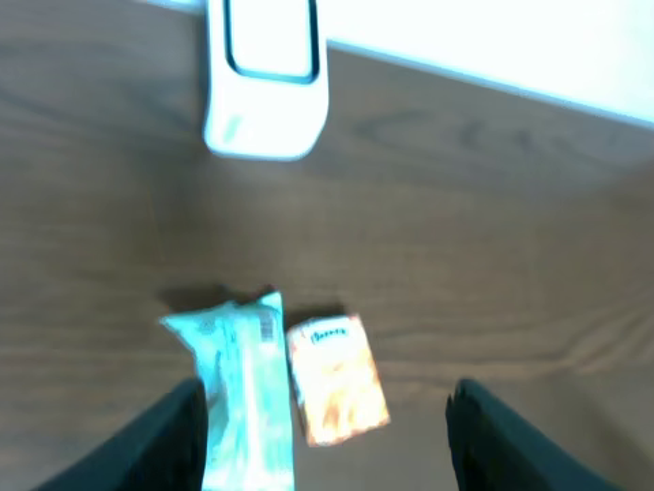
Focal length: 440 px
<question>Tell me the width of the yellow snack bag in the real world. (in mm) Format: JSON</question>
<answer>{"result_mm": 57}</answer>
